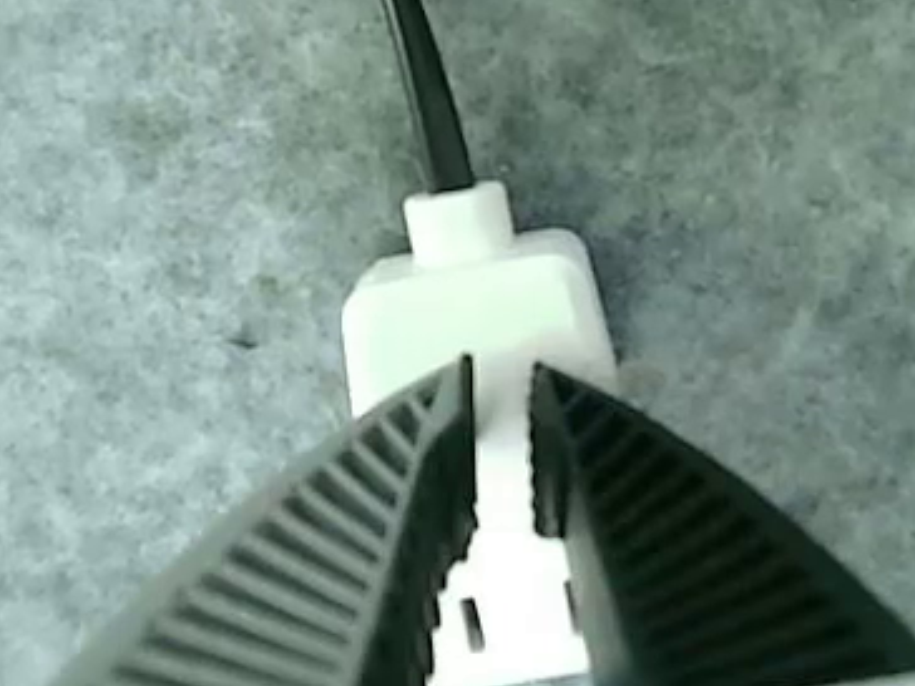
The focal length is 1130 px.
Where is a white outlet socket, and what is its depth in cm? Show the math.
Position in the image: (481, 315)
Edge pixels: (447, 191), (538, 680)
Apparent span = sqrt((538 - 447)**2 + (680 - 191)**2) = 497 px
Actual span ~ 5.5 cm
Depth = focal length * actual span / apparent span = 1130 * 5.5 / 497 = 12.5 cm
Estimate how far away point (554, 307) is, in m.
0.12
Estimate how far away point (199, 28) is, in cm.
12.1
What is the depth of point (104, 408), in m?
0.13
